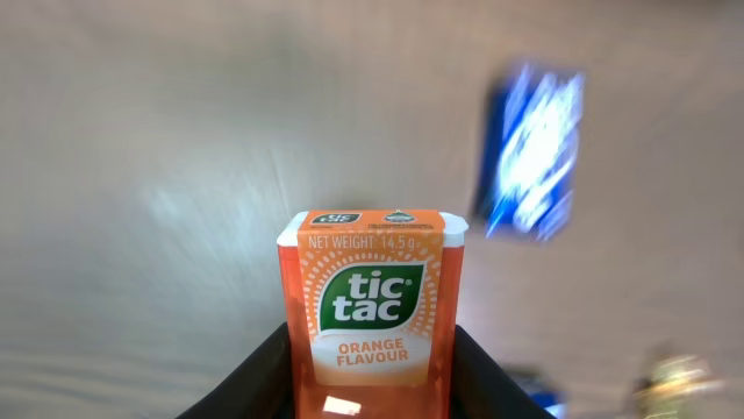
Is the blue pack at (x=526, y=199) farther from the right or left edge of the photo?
left
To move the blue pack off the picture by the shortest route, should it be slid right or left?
right
